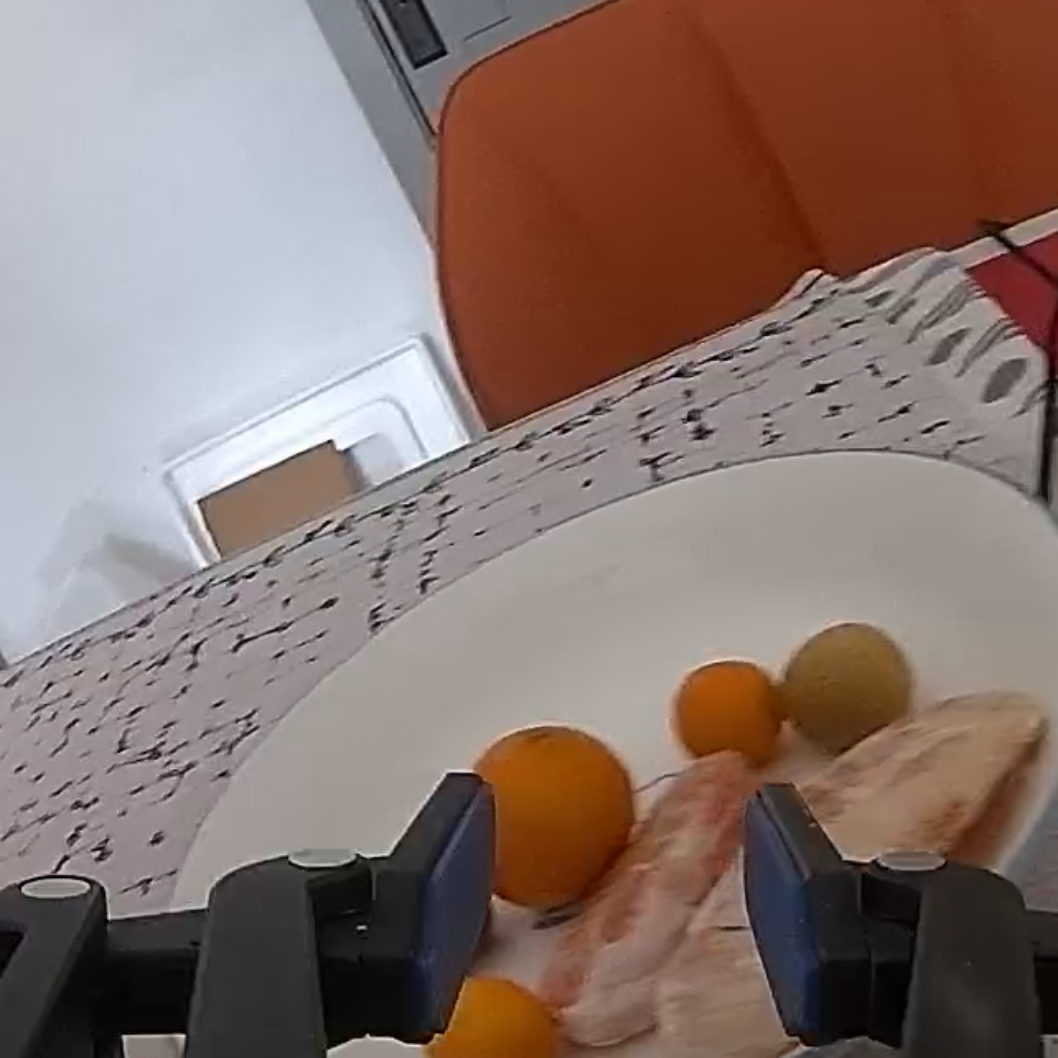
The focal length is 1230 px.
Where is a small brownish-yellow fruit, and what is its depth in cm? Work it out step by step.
Position in the image: (847, 684)
Edges: (789, 717), (900, 652)
Apparent size = √((900 - 789)² + (717 - 652)²) = 129 px
Actual size ≈ 2.6 cm
Depth = focal length · actual size / apparent size = 1230 · 2.6 / 129 = 24.8 cm
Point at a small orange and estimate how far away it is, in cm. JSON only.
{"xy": [500, 1048], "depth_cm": 19.9}
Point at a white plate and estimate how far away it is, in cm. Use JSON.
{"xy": [582, 623], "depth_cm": 32.1}
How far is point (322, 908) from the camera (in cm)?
9.4
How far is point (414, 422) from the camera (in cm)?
180.1
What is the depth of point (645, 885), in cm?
21.3
